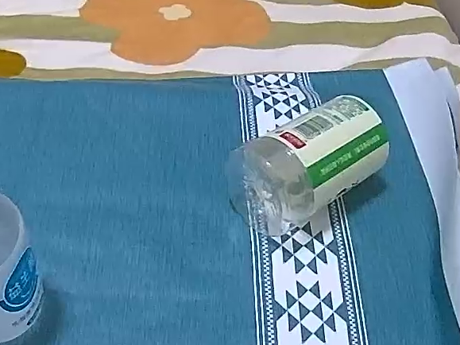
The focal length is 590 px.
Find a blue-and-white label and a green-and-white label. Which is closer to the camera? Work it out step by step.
Blue-and-white label: pixel (20, 283), depth ≈ 30.3 cm
Green-and-white label: pixel (311, 165), depth ≈ 35.0 cm
Comparison: 30.3 < 35.0
Closer: blue-and-white label
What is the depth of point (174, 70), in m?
0.780
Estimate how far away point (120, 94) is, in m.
0.474
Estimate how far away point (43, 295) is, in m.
0.360
